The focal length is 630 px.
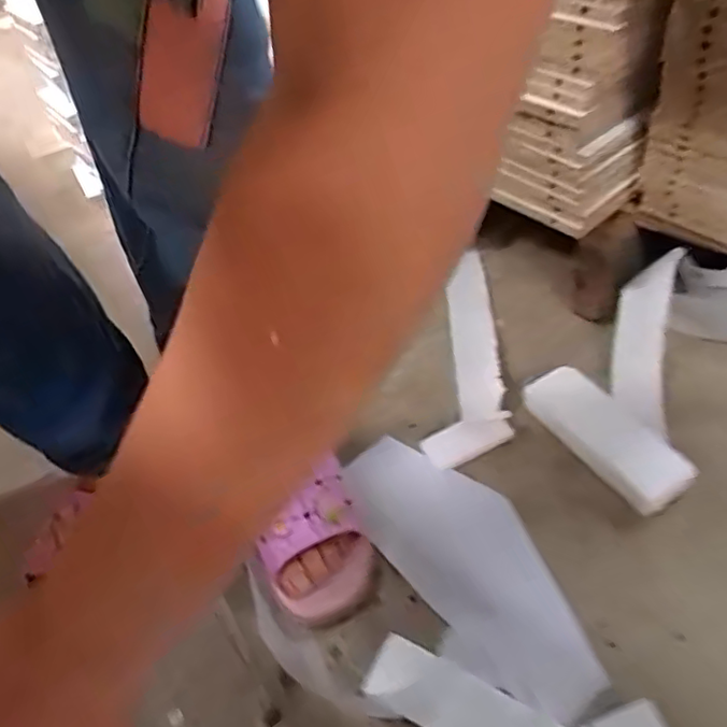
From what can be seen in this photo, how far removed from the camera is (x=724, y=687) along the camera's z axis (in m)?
0.49

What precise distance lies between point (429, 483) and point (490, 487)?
0.198 ft

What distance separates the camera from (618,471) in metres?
0.60

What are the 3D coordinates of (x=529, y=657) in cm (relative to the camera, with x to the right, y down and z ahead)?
(13.5, 23.8, 51.0)

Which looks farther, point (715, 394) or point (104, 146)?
point (715, 394)

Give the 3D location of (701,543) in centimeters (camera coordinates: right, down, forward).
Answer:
(29.8, 15.9, 55.4)

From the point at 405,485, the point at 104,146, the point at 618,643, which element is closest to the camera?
the point at 104,146

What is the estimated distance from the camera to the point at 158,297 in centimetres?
48.9

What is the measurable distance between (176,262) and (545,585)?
406 mm

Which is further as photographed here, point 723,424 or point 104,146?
point 723,424

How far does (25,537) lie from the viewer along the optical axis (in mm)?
629

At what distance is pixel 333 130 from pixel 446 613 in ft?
1.59

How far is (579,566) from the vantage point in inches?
21.91

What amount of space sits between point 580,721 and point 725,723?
10.9 centimetres

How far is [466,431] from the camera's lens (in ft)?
2.17

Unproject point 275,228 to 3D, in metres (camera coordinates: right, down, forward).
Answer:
(-0.022, -0.034, 0.158)

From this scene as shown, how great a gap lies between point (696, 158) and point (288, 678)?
599 millimetres

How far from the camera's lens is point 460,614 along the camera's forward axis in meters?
0.54

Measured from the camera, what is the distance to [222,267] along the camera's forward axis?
16.9cm

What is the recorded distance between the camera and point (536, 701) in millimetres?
488

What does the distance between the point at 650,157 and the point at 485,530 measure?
40.6 centimetres

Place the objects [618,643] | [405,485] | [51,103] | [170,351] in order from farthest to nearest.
[51,103] → [405,485] → [618,643] → [170,351]

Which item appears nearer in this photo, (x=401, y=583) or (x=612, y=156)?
(x=401, y=583)
